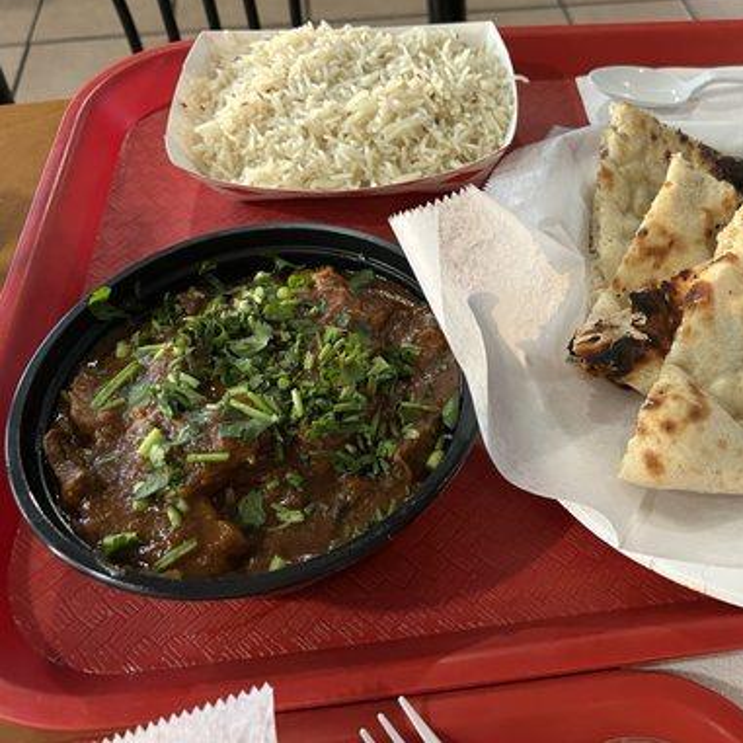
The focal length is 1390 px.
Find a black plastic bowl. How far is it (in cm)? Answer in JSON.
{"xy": [147, 295], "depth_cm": 58.8}
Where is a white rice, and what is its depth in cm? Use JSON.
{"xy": [348, 110], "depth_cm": 68.4}
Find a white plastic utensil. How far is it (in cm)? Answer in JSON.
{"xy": [685, 88], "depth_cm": 72.6}
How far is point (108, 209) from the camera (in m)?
0.678
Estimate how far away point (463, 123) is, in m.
0.688
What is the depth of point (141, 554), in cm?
52.0
